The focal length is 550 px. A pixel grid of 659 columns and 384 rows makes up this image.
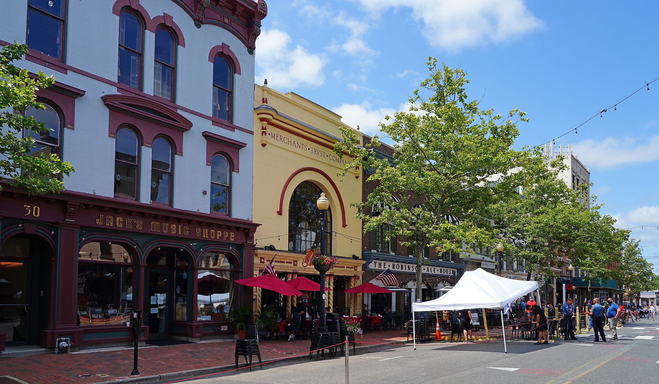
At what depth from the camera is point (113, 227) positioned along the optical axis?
16.5 m

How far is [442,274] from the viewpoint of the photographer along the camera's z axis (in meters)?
36.2

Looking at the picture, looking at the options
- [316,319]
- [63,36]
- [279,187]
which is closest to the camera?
[63,36]

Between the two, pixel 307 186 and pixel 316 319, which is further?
pixel 307 186

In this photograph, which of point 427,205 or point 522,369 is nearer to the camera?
point 522,369

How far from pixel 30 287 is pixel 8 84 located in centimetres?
723

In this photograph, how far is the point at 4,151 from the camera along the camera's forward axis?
436 inches

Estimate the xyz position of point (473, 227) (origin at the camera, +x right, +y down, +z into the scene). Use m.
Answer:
(5.99, 1.48, 22.78)

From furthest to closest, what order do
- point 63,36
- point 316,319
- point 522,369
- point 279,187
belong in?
point 279,187 → point 316,319 → point 63,36 → point 522,369

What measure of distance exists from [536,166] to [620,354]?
10.5 meters

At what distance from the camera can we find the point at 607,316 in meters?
23.6

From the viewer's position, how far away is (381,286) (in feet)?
91.2

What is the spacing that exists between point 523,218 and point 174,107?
77.2ft

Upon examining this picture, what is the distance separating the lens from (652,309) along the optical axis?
74812 mm

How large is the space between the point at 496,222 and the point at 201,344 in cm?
2133

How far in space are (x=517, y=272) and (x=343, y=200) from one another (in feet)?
97.4

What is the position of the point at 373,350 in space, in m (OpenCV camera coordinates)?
(1.51, 5.51, 18.97)

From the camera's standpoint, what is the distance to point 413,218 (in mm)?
25297

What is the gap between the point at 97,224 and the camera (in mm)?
16016

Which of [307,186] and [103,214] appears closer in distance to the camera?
[103,214]

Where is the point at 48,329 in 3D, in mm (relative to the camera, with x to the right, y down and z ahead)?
(-7519, 3688, 14633)

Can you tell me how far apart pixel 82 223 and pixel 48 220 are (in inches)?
38.0

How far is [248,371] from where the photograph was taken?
13.7m
